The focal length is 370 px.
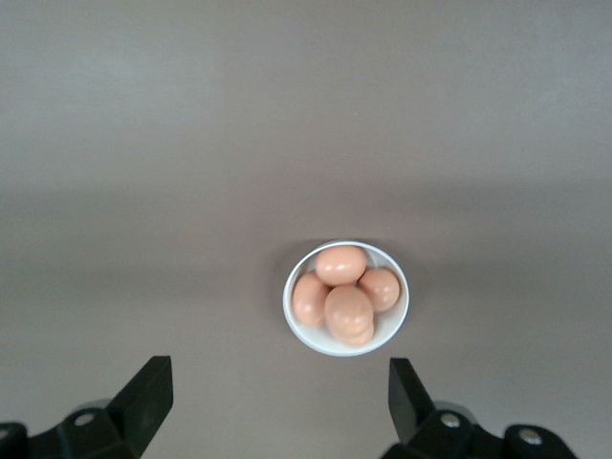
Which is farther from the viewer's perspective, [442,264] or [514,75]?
[442,264]

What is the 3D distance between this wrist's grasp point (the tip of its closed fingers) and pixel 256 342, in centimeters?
26.9

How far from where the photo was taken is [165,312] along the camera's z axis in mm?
412

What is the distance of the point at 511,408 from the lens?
43.6 cm

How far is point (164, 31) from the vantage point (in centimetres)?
33.3

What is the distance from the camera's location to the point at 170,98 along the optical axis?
349 mm

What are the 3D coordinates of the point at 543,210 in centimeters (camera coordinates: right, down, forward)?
(23.8, -2.0, 37.1)

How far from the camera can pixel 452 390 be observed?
0.43 m

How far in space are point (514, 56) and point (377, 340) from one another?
0.29 m

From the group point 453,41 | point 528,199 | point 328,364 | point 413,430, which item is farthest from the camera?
point 328,364

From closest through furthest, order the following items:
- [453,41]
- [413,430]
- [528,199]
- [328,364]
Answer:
[413,430] → [453,41] → [528,199] → [328,364]

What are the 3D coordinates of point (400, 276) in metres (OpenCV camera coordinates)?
(0.088, 0.044, 0.354)

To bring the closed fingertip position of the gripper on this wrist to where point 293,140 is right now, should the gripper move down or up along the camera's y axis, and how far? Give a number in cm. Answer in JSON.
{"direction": "up", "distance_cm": 14.7}

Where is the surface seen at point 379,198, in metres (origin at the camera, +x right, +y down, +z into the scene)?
(0.071, -0.033, 0.371)

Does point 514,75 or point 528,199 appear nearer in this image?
point 514,75

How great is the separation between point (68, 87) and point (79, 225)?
13.6 centimetres

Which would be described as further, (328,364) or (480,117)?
(328,364)

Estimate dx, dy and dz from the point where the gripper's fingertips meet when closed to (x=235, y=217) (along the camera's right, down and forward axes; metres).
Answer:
(-0.064, -0.074, 0.216)

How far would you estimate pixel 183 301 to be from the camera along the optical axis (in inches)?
16.04

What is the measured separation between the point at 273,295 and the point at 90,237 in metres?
0.20

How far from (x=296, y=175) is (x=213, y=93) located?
0.359ft

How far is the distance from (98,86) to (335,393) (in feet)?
1.35

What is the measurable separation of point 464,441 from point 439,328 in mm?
334

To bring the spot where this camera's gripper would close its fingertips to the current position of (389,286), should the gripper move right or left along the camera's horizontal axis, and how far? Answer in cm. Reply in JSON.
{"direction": "right", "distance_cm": 8.7}

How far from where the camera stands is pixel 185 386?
439mm

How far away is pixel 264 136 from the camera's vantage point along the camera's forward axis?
35.6cm

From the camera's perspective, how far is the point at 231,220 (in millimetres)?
380
